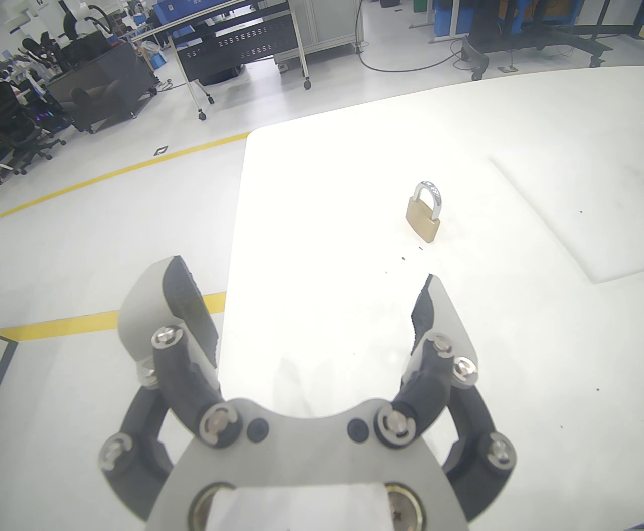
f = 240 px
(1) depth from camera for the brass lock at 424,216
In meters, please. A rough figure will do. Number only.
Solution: 0.25
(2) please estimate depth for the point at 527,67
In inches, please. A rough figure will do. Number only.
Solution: 67
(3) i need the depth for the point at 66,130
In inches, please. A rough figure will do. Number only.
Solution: 146
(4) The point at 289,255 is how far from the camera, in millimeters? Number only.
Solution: 297
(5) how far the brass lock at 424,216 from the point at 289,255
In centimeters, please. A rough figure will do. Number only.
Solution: 16
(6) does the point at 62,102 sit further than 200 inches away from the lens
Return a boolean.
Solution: False
